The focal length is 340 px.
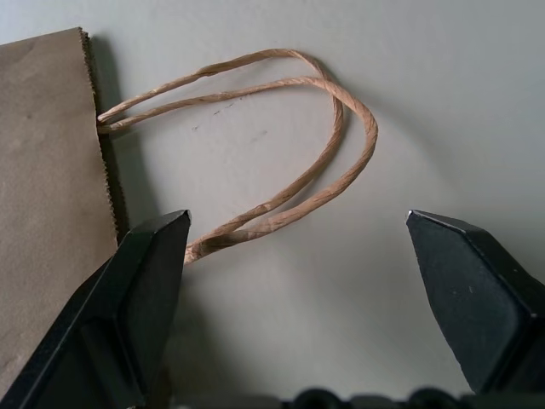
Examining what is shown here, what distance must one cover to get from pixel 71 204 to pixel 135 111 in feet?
0.165

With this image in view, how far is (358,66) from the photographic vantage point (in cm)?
14.1

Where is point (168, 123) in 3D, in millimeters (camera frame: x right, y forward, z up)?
(-44, 141, 35)

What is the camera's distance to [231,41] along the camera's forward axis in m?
0.151

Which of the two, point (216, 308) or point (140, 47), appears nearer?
point (216, 308)

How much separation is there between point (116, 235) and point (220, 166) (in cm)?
4.5

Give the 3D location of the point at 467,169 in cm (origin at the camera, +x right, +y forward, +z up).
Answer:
(6.8, 11.7, 1.2)

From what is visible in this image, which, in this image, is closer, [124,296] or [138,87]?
[124,296]

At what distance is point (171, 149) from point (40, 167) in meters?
0.048

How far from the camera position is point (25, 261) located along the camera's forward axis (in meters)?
0.109

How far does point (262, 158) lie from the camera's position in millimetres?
131

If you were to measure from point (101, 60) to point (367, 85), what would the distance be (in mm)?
121

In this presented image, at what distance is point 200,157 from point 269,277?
57mm

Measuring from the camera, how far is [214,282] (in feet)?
0.361

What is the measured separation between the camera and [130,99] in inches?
5.47

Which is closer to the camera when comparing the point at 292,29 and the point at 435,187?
the point at 435,187

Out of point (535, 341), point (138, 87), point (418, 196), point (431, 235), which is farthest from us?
point (138, 87)

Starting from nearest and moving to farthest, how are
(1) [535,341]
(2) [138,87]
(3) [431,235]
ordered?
(1) [535,341] < (3) [431,235] < (2) [138,87]

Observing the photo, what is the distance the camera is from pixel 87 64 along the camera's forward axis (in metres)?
0.146

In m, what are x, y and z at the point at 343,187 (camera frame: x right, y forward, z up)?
(0.022, 0.105, 0.005)

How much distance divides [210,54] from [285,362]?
128 millimetres

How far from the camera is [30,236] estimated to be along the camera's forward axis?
0.370 ft

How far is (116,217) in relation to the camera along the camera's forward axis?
0.416ft
